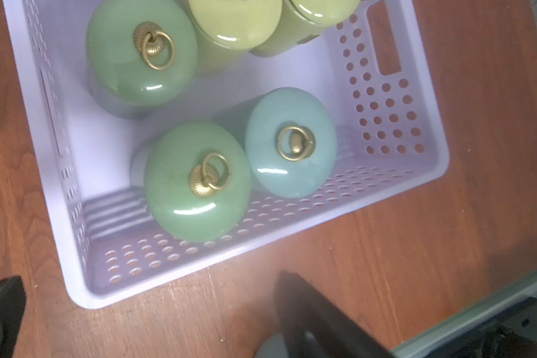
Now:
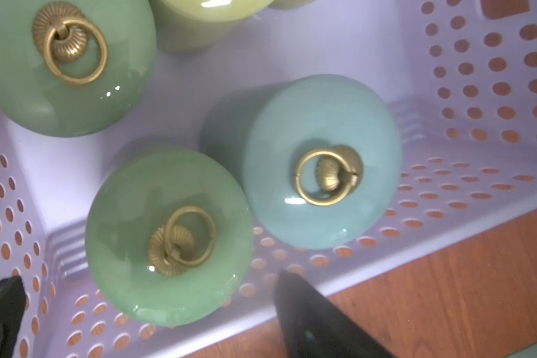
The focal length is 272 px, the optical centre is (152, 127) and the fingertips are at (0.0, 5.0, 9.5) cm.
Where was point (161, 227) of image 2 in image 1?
[199, 164]
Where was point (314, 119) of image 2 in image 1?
[288, 110]
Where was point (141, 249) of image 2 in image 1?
[185, 178]
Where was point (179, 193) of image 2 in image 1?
[208, 144]
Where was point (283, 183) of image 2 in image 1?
[270, 146]
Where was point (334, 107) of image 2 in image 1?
[299, 104]
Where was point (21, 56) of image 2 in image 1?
[125, 49]
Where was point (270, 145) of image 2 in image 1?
[262, 123]
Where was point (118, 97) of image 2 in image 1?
[175, 82]
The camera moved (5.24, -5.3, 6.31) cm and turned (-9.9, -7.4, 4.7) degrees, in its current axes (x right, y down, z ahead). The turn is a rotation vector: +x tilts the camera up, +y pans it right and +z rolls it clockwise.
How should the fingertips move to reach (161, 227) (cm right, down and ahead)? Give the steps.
In image 1: (199, 164)
Lens distortion: small
With the camera's turn undone = (199, 164) rotated by (9.9, 7.4, -4.7) degrees = (237, 112)
Disparity in y = 112 - 227 = -115 px
Pixels from centre = 112 - 127 = -15 px
Depth = (focal length * move down - pixels from centre * move ahead) / disparity = (272 * (-5.3) - (-15) * 6.31) / (-115) = (-1441.6 - (-94.65)) / (-115) = -1346.95 / (-115) = 11.7 cm
Right of the camera ≈ 0.4 cm
Down from the camera ≈ 4.0 cm
From the fingertips = (right, down, depth) - fingertips = (0.4, 4.0, 11.7) - (0.0, 5.0, 9.5) = (0.4, -1.0, 2.2) cm
Would the fingertips close on that exact spot? no
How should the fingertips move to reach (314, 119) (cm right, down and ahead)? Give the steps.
In image 1: (288, 110)
Lens distortion: small
With the camera's turn undone = (288, 110) rotated by (9.9, 7.4, -4.7) degrees = (336, 44)
Disparity in y = 44 - 119 = -75 px
Pixels from centre = 44 - 127 = -83 px
Depth = (focal length * move down - pixels from centre * move ahead) / disparity = (272 * (-5.3) - (-83) * 6.31) / (-75) = (-1441.6 - (-523.73)) / (-75) = -917.87 / (-75) = 12.2 cm
Right of the camera = (x - centre x) * depth / focal length = (314 - 152) * 12.2 / 272 = 7.3 cm
Down from the camera = (y - centre y) * depth / focal length = (119 - 127) * 12.2 / 272 = -0.4 cm
From the fingertips = (right, down, depth) - fingertips = (7.3, -0.4, 12.2) - (0.0, 5.0, 9.5) = (7.3, -5.4, 2.7) cm
Would the fingertips close on that exact spot? no
